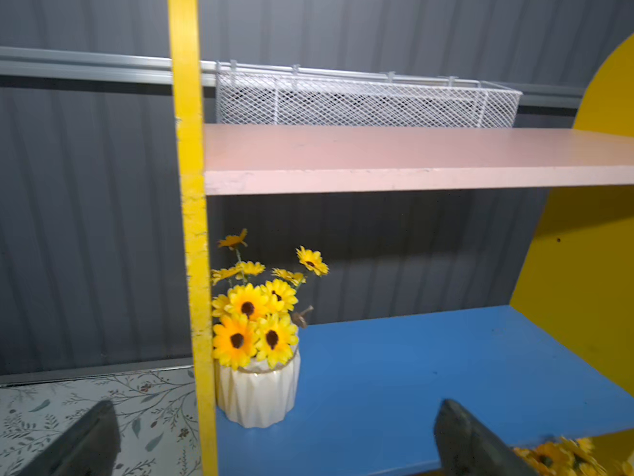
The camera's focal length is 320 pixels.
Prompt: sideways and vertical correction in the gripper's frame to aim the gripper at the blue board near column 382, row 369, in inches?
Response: right: 5.3 in; down: 9.5 in

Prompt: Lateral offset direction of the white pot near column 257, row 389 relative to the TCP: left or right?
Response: left

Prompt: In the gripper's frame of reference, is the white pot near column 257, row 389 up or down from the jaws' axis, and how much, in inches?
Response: down: 7.0 in

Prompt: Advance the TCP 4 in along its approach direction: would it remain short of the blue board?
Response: yes

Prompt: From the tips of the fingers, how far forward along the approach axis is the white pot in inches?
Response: ~5.9 in

